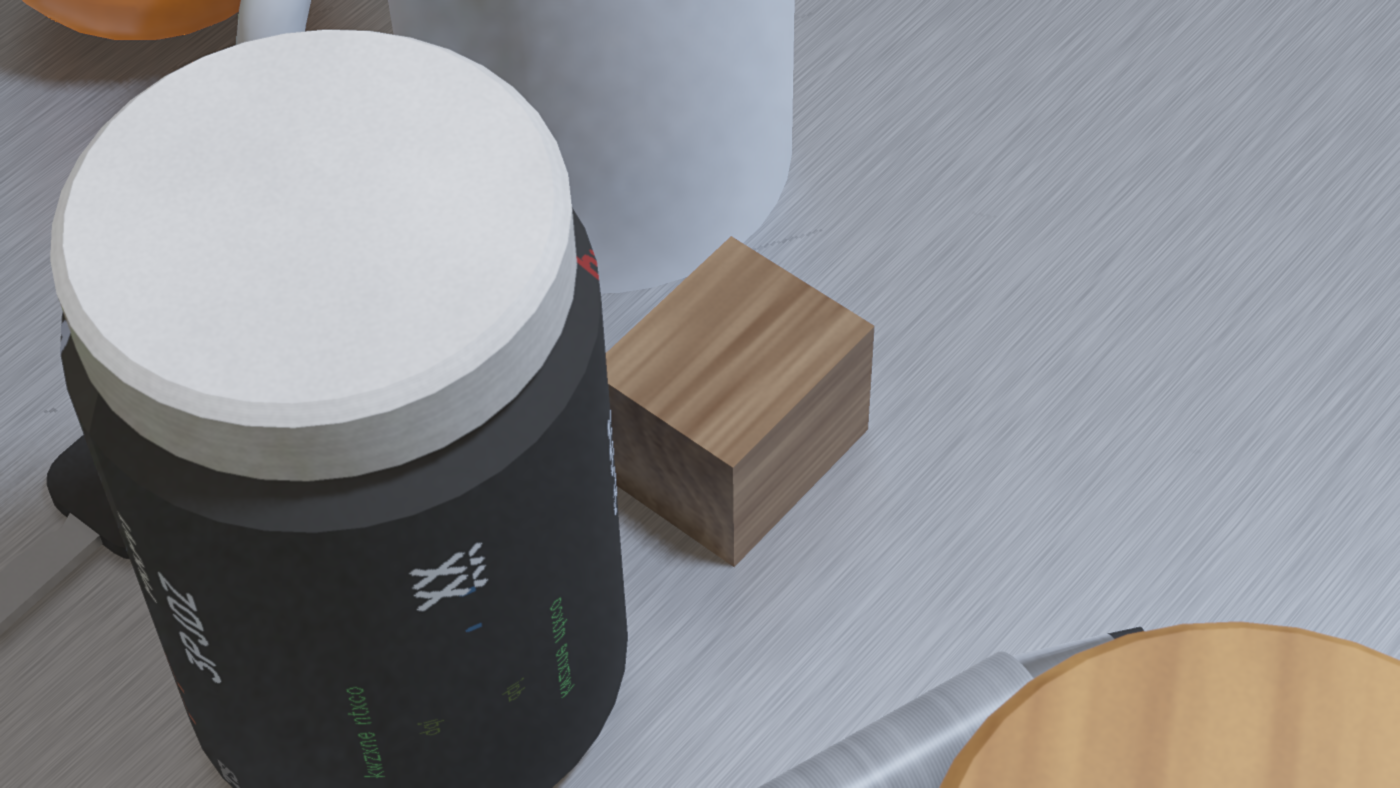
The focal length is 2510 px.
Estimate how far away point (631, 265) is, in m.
0.437
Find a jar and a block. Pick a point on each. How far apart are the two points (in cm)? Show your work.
Jar: pixel (352, 412), depth ≈ 29.2 cm
Block: pixel (736, 398), depth ≈ 39.3 cm
Difference across the image ≈ 4.6 cm
Depth difference = 39.3 - 29.2 = 10.1 cm
Total distance = √(difference across the image² + depth difference²) = √(4.6² + 10.1²) = 11.1 cm
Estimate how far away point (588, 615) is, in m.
0.356
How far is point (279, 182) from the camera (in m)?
0.312
